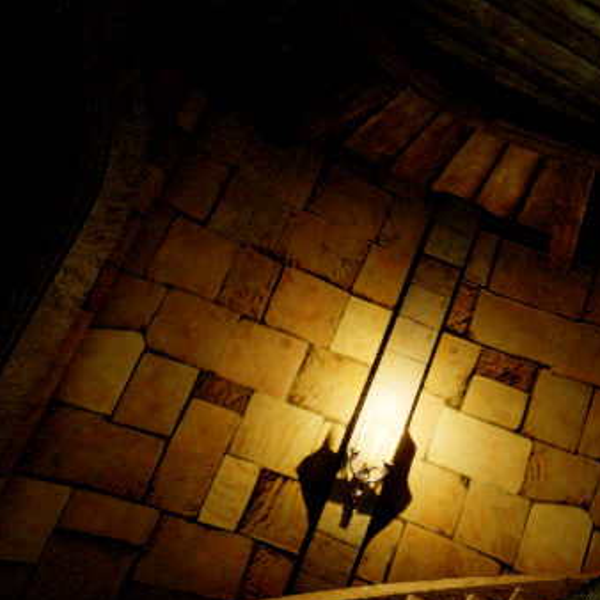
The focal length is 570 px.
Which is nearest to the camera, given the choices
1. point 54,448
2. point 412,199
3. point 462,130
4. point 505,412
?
point 462,130

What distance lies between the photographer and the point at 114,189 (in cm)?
500

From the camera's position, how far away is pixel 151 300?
5.55 metres

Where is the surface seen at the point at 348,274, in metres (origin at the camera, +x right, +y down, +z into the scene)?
(0.55, -0.29, 6.11)

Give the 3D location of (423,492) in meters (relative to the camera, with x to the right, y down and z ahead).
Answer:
(1.27, 1.92, 5.76)

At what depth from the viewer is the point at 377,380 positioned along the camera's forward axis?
587cm

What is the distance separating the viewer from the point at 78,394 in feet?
17.6

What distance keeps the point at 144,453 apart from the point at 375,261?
289 cm

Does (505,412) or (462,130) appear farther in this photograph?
(505,412)

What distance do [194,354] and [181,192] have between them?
5.06 feet

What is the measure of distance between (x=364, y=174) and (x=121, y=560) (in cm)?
436

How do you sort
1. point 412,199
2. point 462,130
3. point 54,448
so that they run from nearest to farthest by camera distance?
point 462,130
point 54,448
point 412,199

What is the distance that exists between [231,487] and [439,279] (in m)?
2.92

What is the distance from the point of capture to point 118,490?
556 cm

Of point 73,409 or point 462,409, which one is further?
point 462,409

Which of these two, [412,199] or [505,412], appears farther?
[412,199]

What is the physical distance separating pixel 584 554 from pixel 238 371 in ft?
12.1

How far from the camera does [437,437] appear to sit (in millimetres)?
5832

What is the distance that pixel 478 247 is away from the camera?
6121mm

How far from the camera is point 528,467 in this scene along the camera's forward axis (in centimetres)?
553

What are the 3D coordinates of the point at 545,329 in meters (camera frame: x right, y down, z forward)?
(2.64, 0.31, 5.78)

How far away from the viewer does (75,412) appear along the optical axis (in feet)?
17.6

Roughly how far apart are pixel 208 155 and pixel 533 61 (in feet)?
11.1
